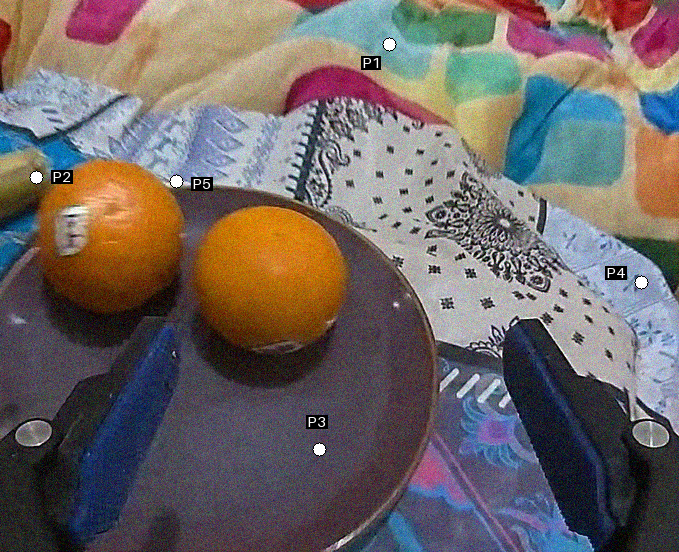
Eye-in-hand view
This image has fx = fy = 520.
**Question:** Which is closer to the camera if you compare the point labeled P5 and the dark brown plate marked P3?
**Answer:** The dark brown plate marked P3.

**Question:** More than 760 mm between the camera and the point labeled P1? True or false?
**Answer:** False.

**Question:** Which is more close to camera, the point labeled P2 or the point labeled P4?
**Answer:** The point labeled P2.

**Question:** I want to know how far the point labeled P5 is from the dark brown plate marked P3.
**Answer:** About 268 mm.

